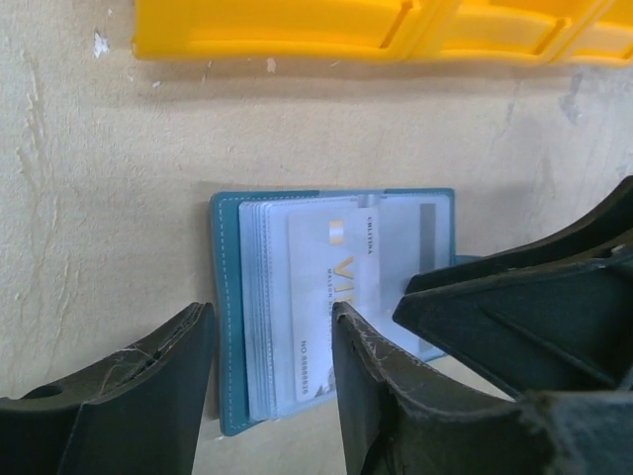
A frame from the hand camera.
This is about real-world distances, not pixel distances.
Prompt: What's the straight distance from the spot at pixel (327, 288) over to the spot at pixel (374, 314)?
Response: 3.4 cm

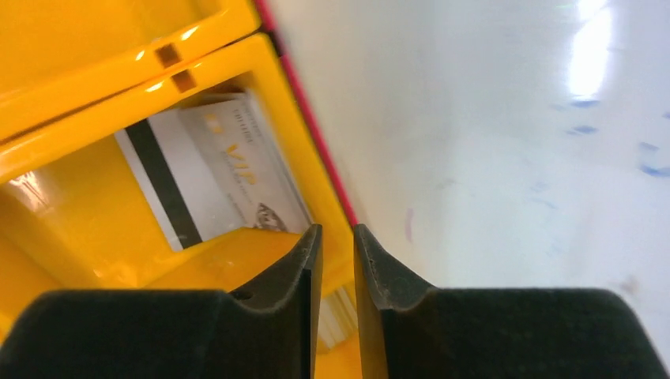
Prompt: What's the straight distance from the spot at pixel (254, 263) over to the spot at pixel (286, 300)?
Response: 14.8 cm

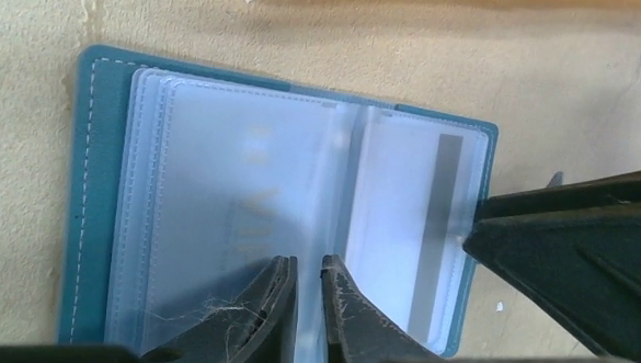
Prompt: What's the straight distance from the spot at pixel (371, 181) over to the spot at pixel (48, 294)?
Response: 10.5 cm

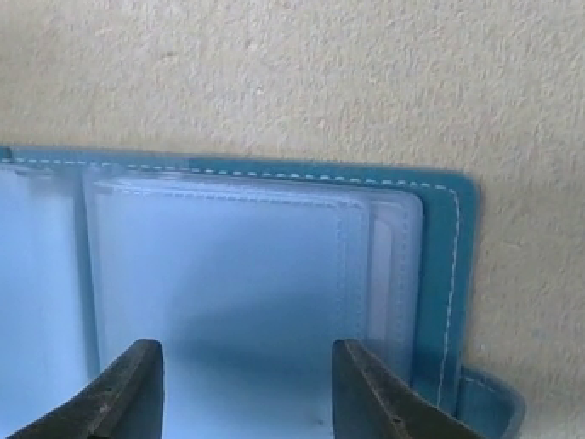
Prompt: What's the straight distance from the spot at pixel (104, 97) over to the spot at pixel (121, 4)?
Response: 2.0 cm

